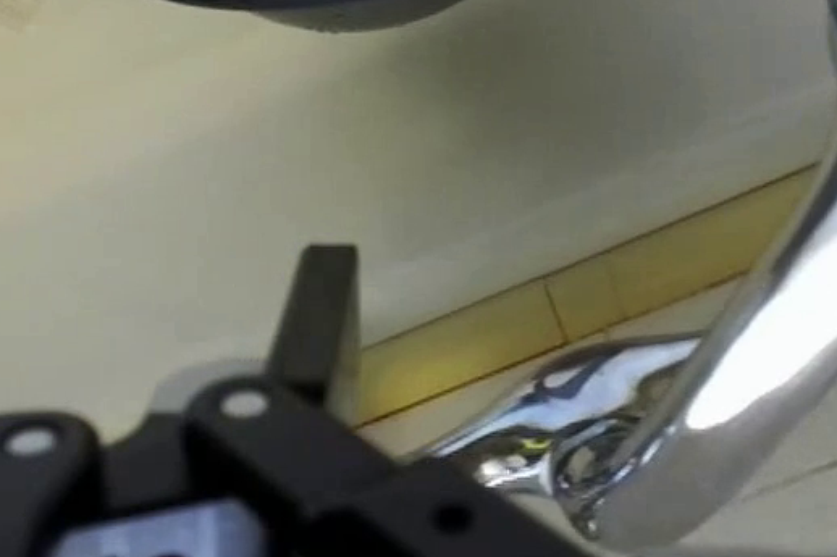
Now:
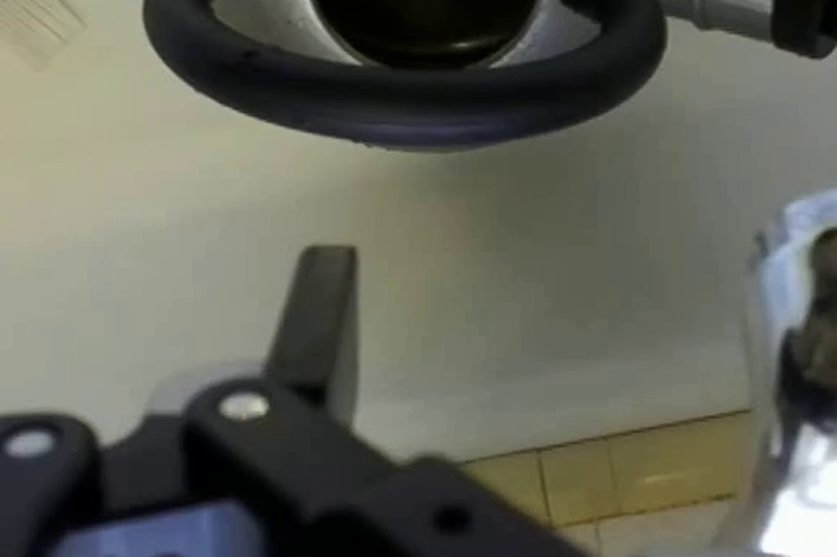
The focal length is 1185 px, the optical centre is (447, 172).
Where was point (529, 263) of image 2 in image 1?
[508, 115]
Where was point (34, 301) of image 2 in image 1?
[65, 246]
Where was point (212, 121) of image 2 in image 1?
[192, 45]
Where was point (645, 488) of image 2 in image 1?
[650, 291]
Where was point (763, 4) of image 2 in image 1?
out of view
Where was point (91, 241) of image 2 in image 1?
[105, 183]
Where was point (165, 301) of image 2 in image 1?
[184, 220]
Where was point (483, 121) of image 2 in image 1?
out of view
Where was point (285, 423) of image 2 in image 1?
on the gripper
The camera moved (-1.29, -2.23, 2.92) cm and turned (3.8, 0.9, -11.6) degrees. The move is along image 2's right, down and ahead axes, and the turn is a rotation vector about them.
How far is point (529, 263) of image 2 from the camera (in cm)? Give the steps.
Match in image 1: (508, 115)
Lens distortion: small
Without the rotation = (508, 115) rotated by (-3.8, -0.9, 11.6) degrees = (492, 205)
Shift in y = 205 - 263 = -58 px
Pixels from centre = 205 - 172 = 33 px
Depth = (focal length * move down - pixels from centre * move ahead) / shift = (1185 * (-2.23) - 33 * 2.92) / (-58) = (-2642.55 - 96.36) / (-58) = -2738.91 / (-58) = 47.2 cm
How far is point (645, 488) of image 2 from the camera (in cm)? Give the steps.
Match in image 1: (650, 291)
Lens distortion: small
Without the rotation = (650, 291) rotated by (-3.8, -0.9, 11.6) degrees = (597, 407)
Shift in y = 407 - 488 = -81 px
Pixels from centre = 407 - 172 = 235 px
Depth = (focal length * move down - pixels from centre * move ahead) / shift = (1185 * (-2.23) - 235 * 2.92) / (-81) = (-2642.55 - 686.2) / (-81) = -3328.75 / (-81) = 41.1 cm
